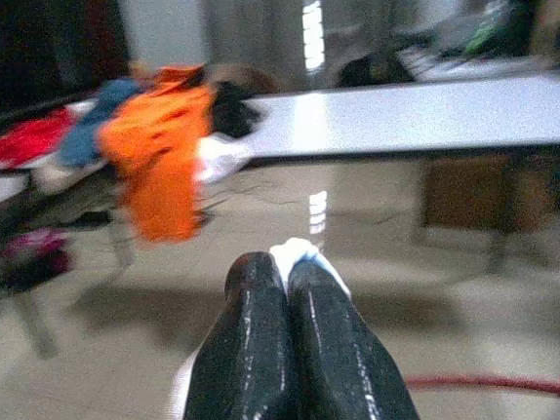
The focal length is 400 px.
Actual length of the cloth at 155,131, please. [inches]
15.8
